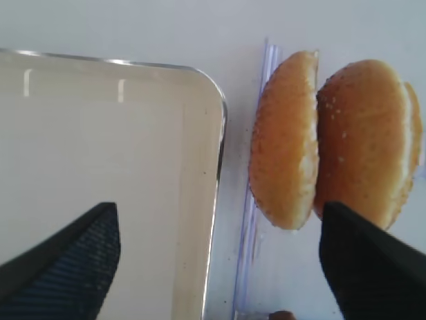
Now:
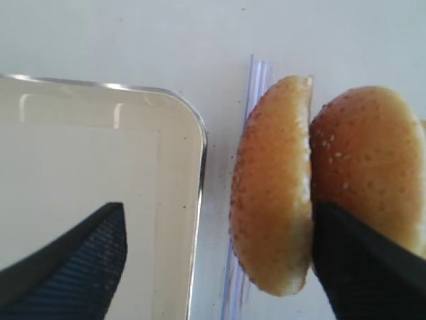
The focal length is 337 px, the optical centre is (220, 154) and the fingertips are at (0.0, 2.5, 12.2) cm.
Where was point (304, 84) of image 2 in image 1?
[312, 56]
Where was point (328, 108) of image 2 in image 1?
[331, 79]
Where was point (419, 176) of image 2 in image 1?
[402, 122]
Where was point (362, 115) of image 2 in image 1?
[358, 80]
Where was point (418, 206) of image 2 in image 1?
[401, 145]
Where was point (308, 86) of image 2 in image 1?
[315, 58]
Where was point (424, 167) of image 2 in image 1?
[406, 115]
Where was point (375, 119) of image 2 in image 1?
[368, 82]
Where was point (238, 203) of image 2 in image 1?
[257, 148]
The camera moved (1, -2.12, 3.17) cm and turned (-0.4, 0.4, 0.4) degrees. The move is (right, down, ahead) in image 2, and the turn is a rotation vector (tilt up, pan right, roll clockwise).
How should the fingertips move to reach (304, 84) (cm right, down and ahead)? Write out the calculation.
Same point in image 1: (312, 56)
Lens distortion: small
Corrected for the turn = (312, 56) rotated by (0.4, -0.4, -0.4) degrees = (309, 53)
Shift in y = 53 - 84 = -31 px
Pixels from centre = 53 - 154 = -101 px
Depth = (focal length * move down - pixels from centre * move ahead) / shift = (337 * (-2.12) - (-101) * 3.17) / (-31) = (-714.44 - (-320.17)) / (-31) = -394.27 / (-31) = 12.7 cm
Right of the camera = (x - centre x) * depth / focal length = (304 - 220) * 12.7 / 337 = 3.2 cm
Down from the camera = (y - centre y) * depth / focal length = (84 - 154) * 12.7 / 337 = -2.6 cm
From the fingertips = (right, down, depth) - fingertips = (3.2, -2.6, 12.7) - (0.0, 2.5, 12.2) = (3.2, -5.1, 0.5) cm
If I closed now, would that point be between the fingertips? no
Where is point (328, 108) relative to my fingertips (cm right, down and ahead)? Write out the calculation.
Same point in image 1: (331, 79)
Lens distortion: small
Corrected for the turn = (331, 79) rotated by (0.4, -0.4, -0.4) degrees = (328, 76)
Shift in y = 76 - 108 = -32 px
Pixels from centre = 76 - 154 = -78 px
Depth = (focal length * move down - pixels from centre * move ahead) / shift = (337 * (-2.12) - (-78) * 3.17) / (-32) = (-714.44 - (-247.26)) / (-32) = -467.18 / (-32) = 14.6 cm
Right of the camera = (x - centre x) * depth / focal length = (328 - 220) * 14.6 / 337 = 4.7 cm
Down from the camera = (y - centre y) * depth / focal length = (108 - 154) * 14.6 / 337 = -2.0 cm
From the fingertips = (right, down, depth) - fingertips = (4.7, -2.0, 14.6) - (0.0, 2.5, 12.2) = (4.7, -4.5, 2.4) cm
If I closed now, would that point be between the fingertips? no
